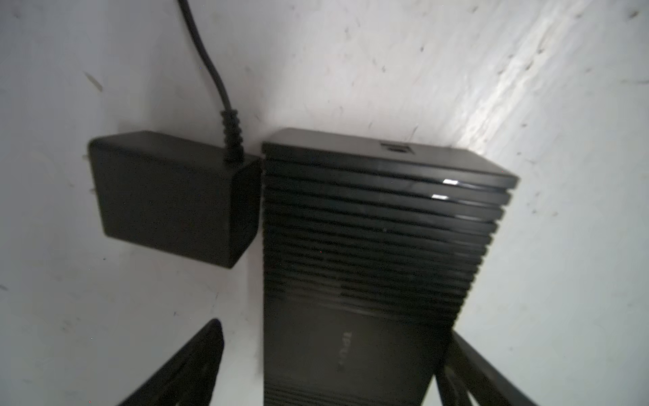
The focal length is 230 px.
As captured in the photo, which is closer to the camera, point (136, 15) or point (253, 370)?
point (136, 15)

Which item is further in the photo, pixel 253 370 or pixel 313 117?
pixel 253 370

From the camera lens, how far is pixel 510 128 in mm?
76

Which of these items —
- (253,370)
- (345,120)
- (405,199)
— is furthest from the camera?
(253,370)

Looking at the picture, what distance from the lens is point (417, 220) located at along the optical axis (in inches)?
2.48

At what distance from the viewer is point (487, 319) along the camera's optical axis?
0.10 meters

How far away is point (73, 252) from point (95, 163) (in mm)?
91

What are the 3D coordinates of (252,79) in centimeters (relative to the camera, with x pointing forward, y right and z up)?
(8.2, -2.5, 4.0)

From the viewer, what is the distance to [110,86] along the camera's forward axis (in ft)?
0.30

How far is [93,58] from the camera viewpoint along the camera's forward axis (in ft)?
0.29

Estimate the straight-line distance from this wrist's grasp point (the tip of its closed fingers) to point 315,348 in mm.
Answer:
8

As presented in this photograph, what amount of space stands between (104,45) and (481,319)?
187 millimetres

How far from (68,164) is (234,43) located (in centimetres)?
9.9

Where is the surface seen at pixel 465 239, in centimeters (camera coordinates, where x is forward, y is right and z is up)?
(6.3, 4.0, -1.1)

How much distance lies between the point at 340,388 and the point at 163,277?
0.338 feet

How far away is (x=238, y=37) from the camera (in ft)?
0.26

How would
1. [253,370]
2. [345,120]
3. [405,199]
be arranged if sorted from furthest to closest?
1. [253,370]
2. [345,120]
3. [405,199]

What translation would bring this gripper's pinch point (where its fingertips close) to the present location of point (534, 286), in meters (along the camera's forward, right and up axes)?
(0.000, 0.088, 0.017)

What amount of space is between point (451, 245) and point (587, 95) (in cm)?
6.2

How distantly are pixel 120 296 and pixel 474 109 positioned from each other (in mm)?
195

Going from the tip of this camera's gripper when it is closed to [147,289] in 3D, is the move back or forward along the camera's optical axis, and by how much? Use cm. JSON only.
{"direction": "forward", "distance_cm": 3.4}

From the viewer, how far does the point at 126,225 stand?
81 millimetres

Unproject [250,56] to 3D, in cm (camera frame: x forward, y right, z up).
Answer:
(7.9, -2.5, 4.6)

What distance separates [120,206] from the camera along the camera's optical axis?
7.8cm

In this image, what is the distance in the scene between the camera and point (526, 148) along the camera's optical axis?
7.7cm

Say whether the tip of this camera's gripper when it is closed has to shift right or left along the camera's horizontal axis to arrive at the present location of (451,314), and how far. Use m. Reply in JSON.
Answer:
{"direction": "right", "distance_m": 0.042}
